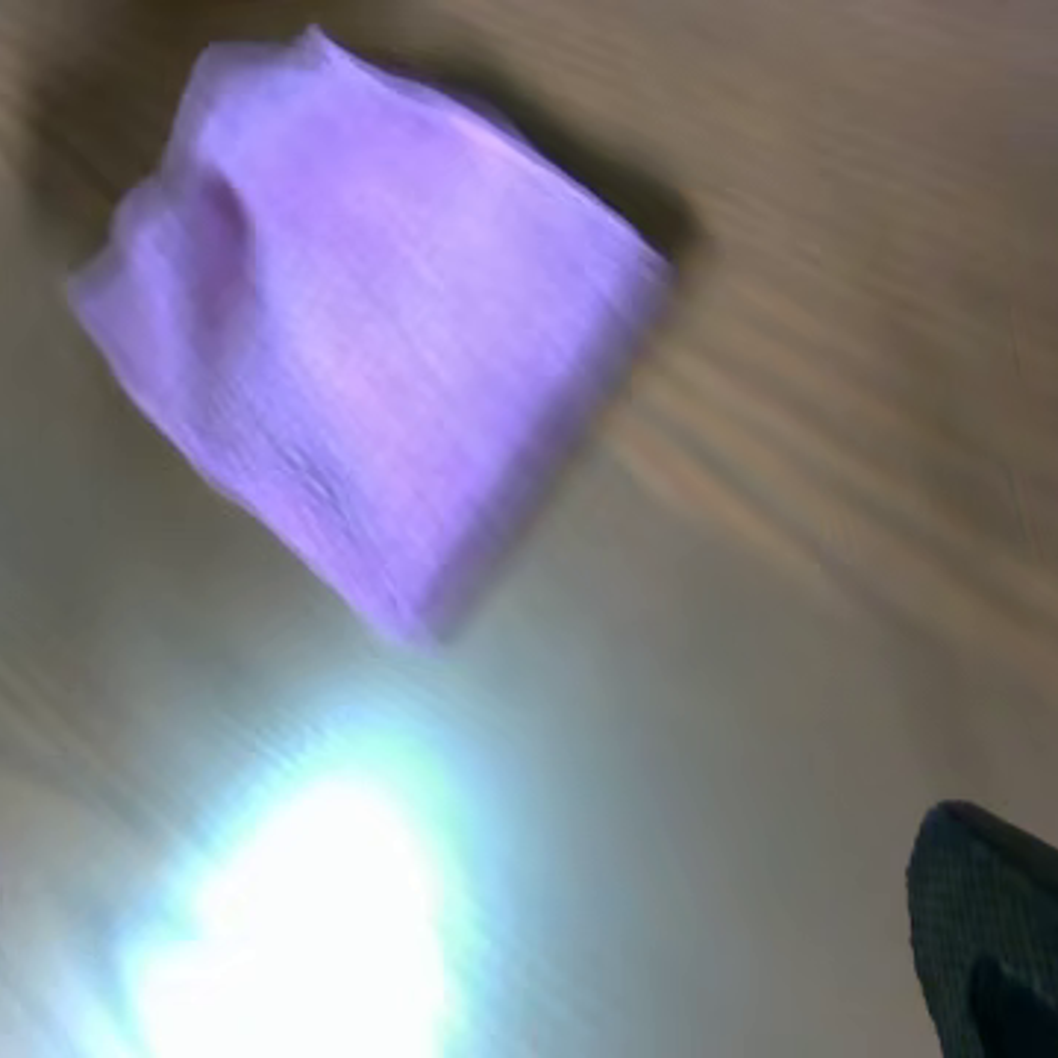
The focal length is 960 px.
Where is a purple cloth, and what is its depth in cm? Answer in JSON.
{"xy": [368, 295], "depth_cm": 29.8}
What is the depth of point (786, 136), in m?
0.29
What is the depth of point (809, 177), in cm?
28.4
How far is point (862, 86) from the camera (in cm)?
28.2
